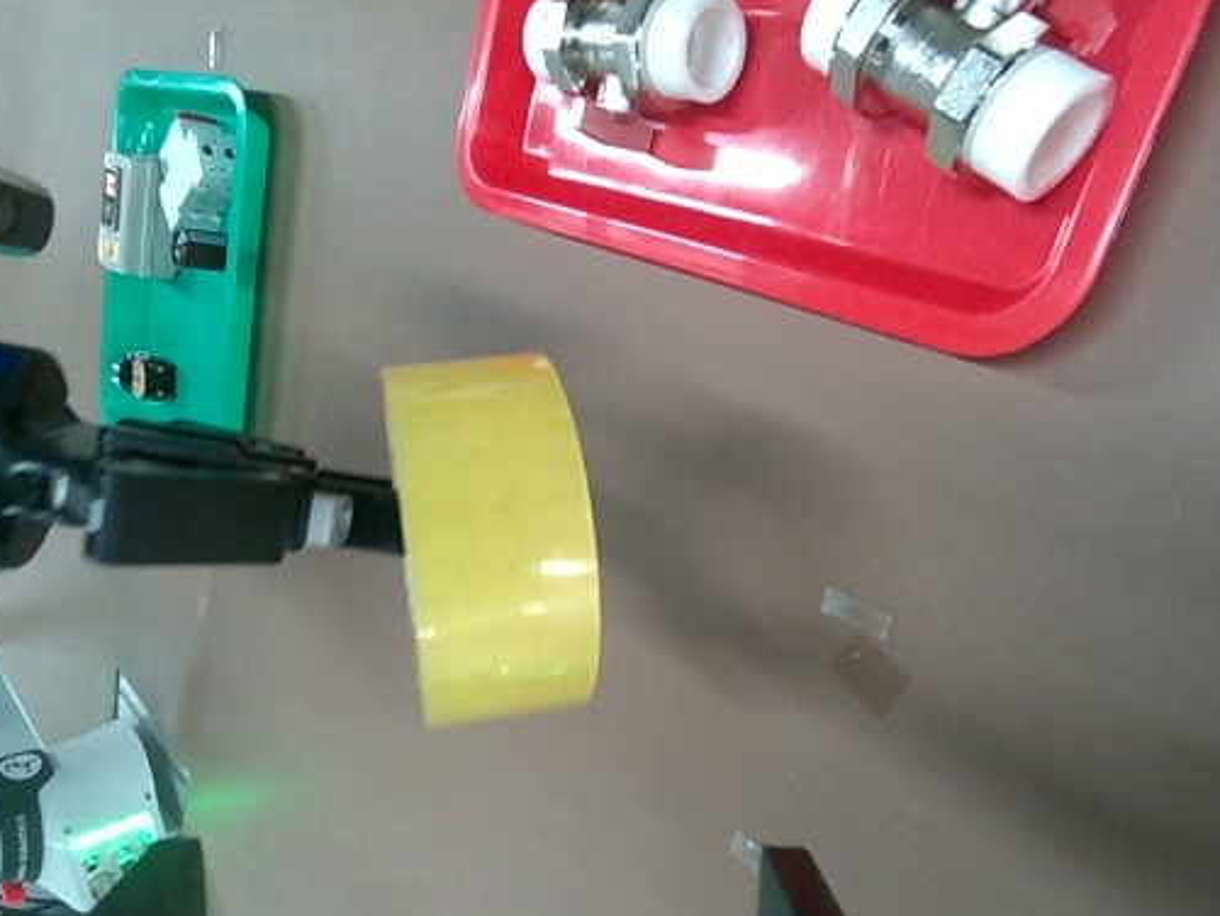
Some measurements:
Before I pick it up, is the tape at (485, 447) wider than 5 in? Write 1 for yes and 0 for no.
0
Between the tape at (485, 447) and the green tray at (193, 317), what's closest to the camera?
The tape.
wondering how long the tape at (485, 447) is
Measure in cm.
Roughly 11.1 cm.
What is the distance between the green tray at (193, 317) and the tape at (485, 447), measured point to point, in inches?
Roughly 24.7 in.
